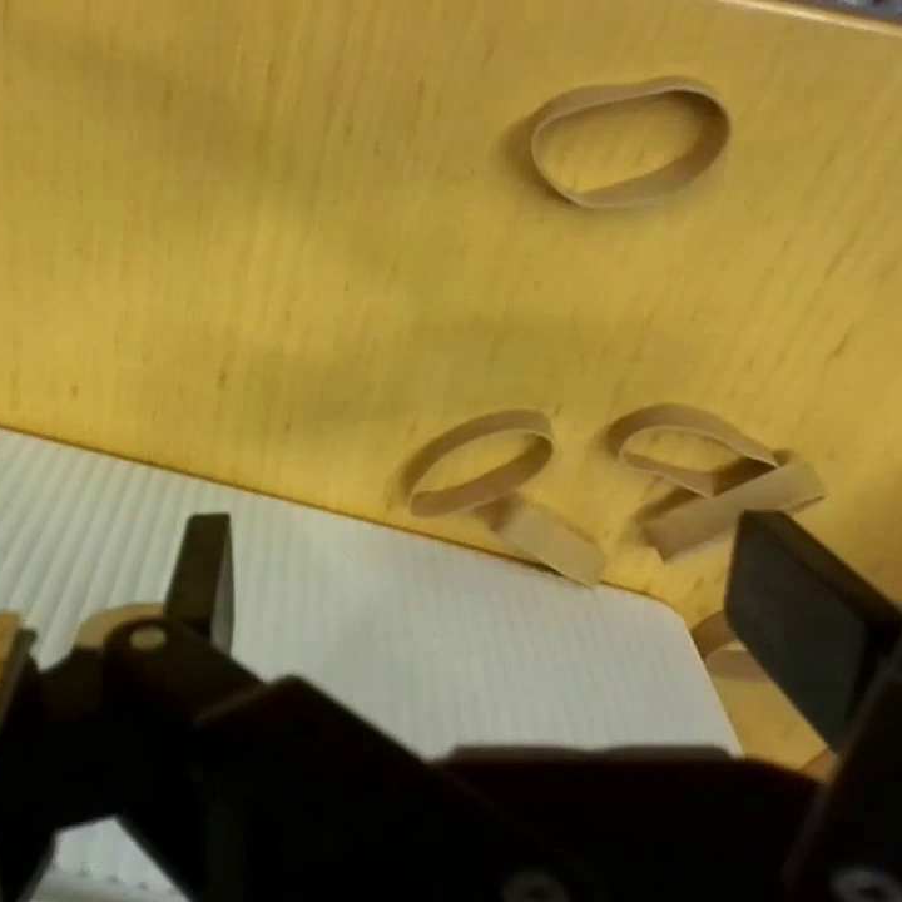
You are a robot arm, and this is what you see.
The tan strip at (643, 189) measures 3 cm across.
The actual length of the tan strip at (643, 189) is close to 5 cm.
